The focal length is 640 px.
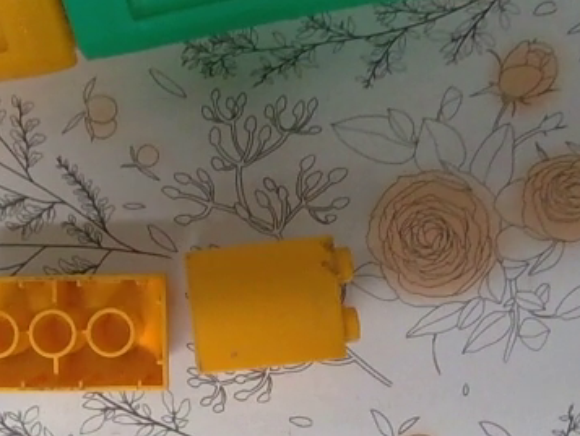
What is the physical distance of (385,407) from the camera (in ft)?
0.627

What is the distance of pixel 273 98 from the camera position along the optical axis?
19.9 centimetres

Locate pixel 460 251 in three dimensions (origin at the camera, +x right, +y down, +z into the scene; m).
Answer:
(0.051, 0.010, 0.198)

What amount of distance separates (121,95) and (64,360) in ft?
0.271

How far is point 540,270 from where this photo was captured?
19.9 cm

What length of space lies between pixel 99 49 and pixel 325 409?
0.120 meters

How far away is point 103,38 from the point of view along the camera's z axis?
0.161 meters

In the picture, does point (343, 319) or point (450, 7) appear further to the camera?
point (450, 7)

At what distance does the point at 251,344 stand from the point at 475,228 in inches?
3.21

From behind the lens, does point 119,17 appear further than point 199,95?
No

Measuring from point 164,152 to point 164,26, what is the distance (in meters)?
0.043

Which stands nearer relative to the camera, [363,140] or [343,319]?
[343,319]

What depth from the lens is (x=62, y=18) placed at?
15.7 cm

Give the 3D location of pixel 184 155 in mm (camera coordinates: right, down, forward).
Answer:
(-33, -19, 195)

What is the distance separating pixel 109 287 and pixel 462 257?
105mm

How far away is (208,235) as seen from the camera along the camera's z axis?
0.632 feet

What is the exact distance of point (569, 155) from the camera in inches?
8.03

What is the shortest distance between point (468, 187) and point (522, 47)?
0.045 m

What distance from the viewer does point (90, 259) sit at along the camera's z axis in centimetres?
18.9

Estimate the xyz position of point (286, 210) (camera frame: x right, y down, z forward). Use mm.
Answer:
(-1, -2, 195)

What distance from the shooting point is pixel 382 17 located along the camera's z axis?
20.4 centimetres
